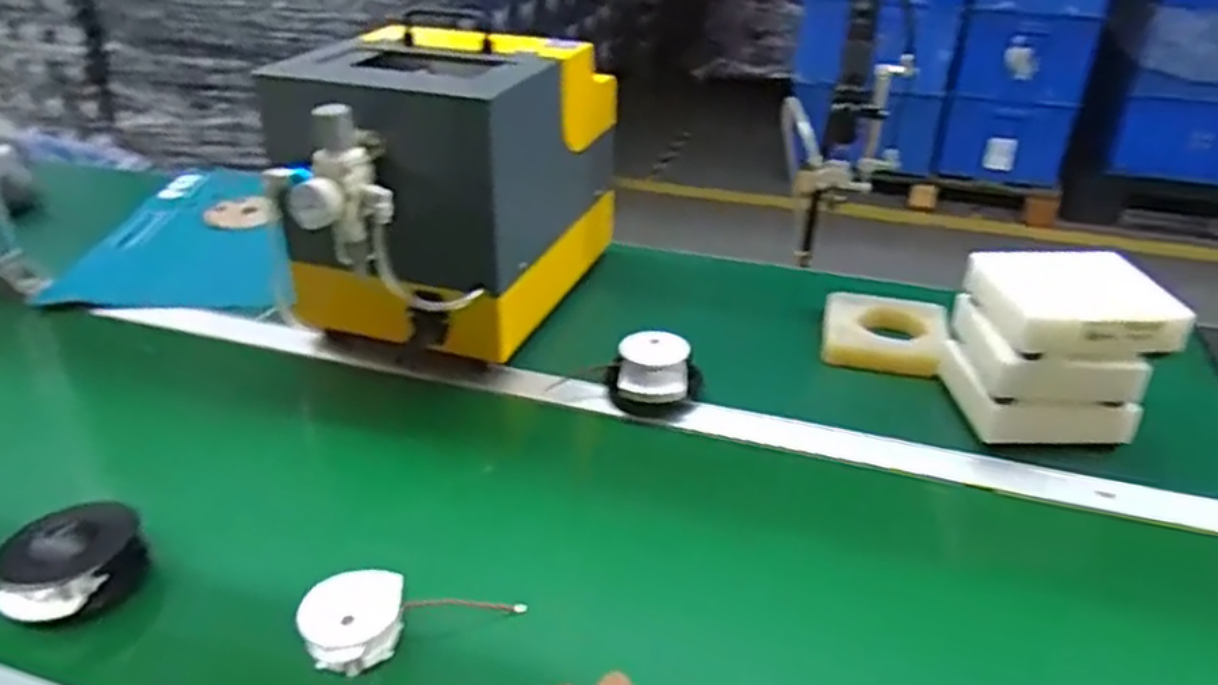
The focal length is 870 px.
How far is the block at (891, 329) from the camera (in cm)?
93.7
